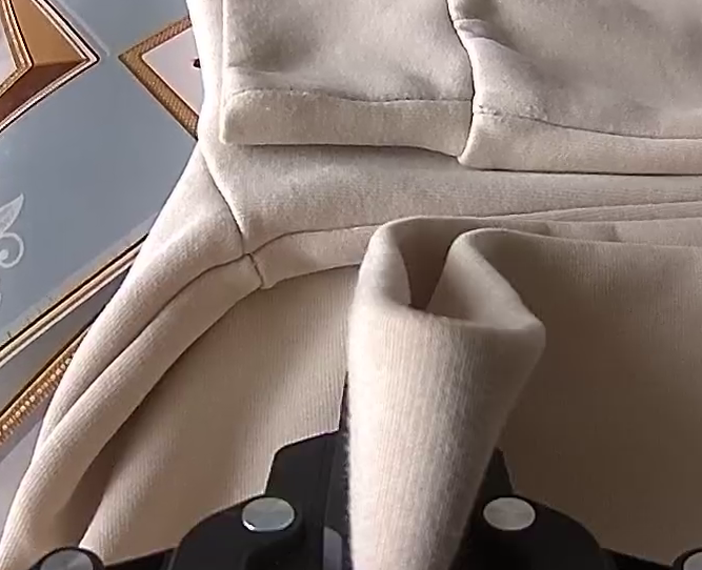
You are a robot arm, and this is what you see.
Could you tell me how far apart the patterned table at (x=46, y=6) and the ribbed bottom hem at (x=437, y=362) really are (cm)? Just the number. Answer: 23.3
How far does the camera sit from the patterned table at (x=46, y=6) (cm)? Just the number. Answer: 22.6
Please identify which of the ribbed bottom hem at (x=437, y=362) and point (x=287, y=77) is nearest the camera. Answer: ribbed bottom hem at (x=437, y=362)
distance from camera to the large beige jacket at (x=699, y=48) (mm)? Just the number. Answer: 180
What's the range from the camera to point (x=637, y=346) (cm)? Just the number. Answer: 12.9
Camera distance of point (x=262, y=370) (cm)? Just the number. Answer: 14.4
